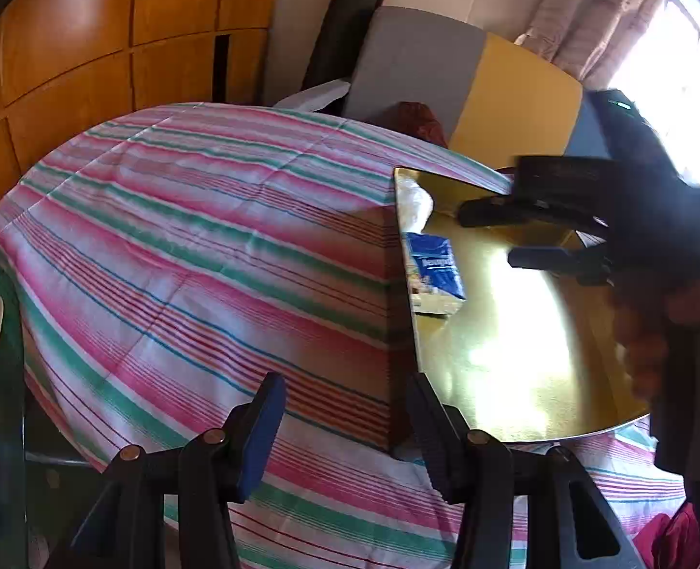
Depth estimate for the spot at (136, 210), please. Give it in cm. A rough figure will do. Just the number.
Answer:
26
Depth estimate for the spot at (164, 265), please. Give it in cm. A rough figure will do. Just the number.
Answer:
22
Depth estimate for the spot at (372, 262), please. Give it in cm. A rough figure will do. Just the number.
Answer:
27
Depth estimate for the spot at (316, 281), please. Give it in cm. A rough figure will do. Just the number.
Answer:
25
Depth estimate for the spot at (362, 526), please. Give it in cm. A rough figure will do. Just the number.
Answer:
13
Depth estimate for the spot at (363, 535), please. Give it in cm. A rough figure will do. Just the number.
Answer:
13
